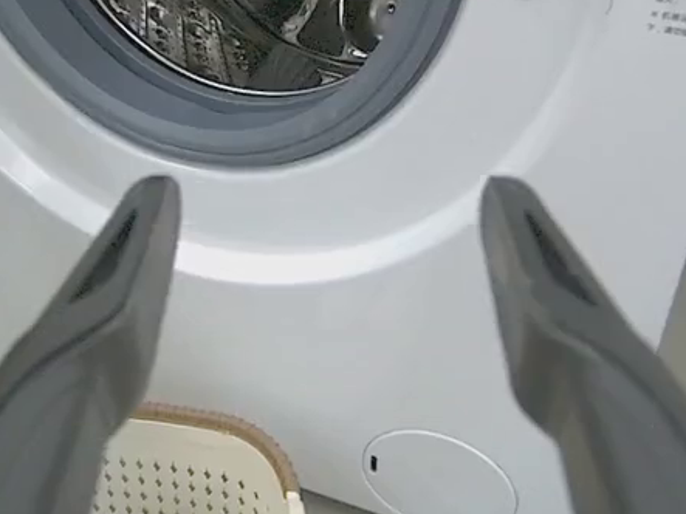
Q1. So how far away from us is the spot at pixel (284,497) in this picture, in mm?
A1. 491 mm.

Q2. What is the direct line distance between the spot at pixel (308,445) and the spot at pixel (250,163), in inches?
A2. Straight line: 9.3 in.

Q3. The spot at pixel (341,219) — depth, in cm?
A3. It's about 48.5 cm away.

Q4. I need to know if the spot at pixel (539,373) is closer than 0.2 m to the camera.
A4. yep

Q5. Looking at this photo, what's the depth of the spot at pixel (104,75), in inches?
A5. It's about 20.0 in away.

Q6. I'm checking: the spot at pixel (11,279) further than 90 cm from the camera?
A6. nope

